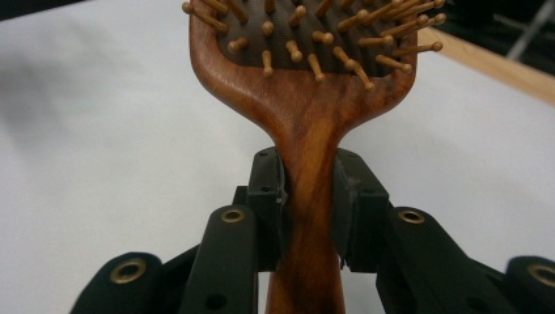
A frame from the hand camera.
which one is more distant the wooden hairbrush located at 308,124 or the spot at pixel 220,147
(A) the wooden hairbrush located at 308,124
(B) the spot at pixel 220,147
B

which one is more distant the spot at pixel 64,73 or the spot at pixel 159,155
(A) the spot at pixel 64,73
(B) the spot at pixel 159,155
A

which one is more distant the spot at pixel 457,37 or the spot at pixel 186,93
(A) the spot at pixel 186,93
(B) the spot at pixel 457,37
B

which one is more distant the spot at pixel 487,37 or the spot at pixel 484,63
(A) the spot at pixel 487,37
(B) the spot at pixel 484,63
A

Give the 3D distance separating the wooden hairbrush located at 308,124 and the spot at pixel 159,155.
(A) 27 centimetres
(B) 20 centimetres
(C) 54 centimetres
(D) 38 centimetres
B

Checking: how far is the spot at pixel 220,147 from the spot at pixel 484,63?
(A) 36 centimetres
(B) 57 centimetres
A

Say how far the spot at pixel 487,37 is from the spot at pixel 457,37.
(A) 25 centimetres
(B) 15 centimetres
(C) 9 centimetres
B

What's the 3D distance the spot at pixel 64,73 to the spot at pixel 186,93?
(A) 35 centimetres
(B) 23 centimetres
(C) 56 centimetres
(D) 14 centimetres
D

